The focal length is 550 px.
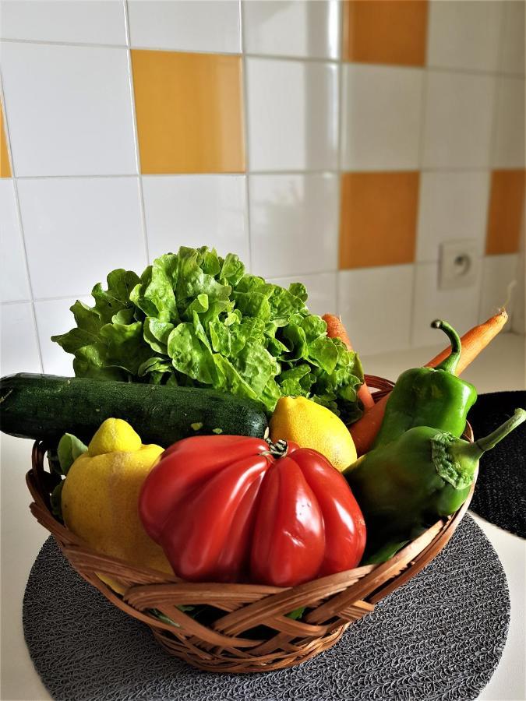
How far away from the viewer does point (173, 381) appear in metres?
0.61

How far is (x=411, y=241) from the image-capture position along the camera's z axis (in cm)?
125

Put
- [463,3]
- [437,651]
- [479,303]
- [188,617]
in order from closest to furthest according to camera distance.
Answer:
1. [188,617]
2. [437,651]
3. [463,3]
4. [479,303]

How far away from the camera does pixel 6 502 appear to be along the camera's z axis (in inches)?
29.7

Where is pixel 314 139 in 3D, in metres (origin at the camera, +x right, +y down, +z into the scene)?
(0.10, -0.42, 1.10)

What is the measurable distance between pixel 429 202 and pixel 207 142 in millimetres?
540

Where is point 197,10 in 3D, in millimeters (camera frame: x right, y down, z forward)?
(-115, -598, 959)

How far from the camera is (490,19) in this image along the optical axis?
3.89ft

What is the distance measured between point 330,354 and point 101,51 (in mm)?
661

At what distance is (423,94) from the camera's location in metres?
1.16

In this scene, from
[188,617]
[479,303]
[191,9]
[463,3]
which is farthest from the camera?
[479,303]

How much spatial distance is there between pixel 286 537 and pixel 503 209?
1.23 m

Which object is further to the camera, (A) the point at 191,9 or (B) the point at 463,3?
(B) the point at 463,3

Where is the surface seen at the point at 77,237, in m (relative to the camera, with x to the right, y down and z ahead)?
(-0.33, -0.20, 0.98)

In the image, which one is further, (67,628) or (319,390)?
(319,390)

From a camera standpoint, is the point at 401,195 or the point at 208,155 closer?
the point at 208,155

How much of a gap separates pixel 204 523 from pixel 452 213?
3.69 feet

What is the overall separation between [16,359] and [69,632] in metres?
0.62

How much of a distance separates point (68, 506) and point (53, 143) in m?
0.71

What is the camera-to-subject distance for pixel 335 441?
0.53 m

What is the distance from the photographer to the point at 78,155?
95cm

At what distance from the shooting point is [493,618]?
0.52m

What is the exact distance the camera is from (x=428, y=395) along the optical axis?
1.87 ft
